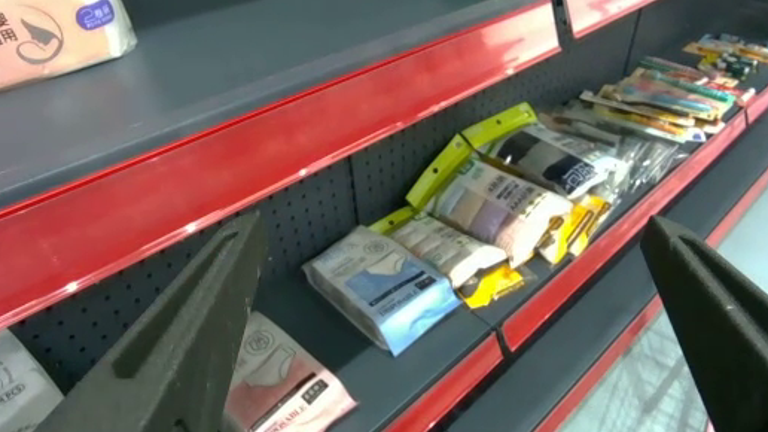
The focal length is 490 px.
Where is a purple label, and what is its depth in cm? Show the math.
Position in the image: (96, 14)
Endpoints: (78, 21), (114, 8)
Apparent size = √((114 - 78)² + (21 - 8)²) = 38 px
Real size ≈ 2.0 cm
Depth = focal length × real size / apparent size = 490 × 2.0 / 38 = 25.8 cm
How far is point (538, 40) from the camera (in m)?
0.354
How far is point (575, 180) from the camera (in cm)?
71.3
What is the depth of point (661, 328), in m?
1.220
